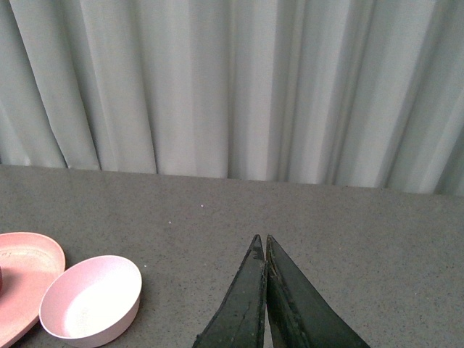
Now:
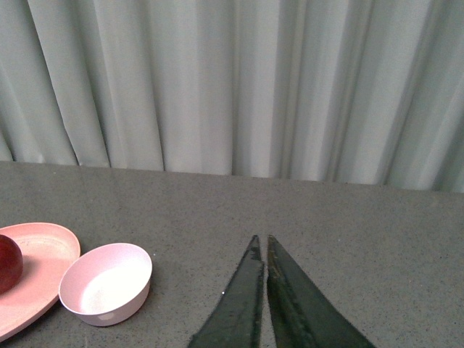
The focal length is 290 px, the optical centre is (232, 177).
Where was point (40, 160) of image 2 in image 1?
[27, 163]
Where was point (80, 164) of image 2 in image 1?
[68, 166]
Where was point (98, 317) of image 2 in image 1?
[83, 339]
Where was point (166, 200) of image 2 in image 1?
[158, 205]
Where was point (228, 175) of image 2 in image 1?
[223, 178]
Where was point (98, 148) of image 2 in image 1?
[87, 150]
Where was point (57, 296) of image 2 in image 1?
[38, 317]
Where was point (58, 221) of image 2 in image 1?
[43, 229]
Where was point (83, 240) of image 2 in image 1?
[69, 250]
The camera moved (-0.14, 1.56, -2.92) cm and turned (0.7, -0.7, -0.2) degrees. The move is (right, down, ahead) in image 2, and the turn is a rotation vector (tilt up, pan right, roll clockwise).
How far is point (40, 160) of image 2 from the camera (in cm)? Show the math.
In image 1: (27, 163)
Lens distortion: small
Without the rotation = (27, 163) rotated by (-0.7, 0.7, 0.2) degrees = (32, 166)
Shift in x = 32 - 40 = -8 px, too small to triangulate
Depth by eye ≈ 77.5 cm
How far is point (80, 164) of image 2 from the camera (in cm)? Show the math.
In image 1: (68, 166)
Lens distortion: small
Without the rotation = (68, 166) rotated by (-0.7, 0.7, 0.2) degrees = (73, 169)
Shift in x = 73 - 80 = -7 px, too small to triangulate
Depth by eye ≈ 76.1 cm
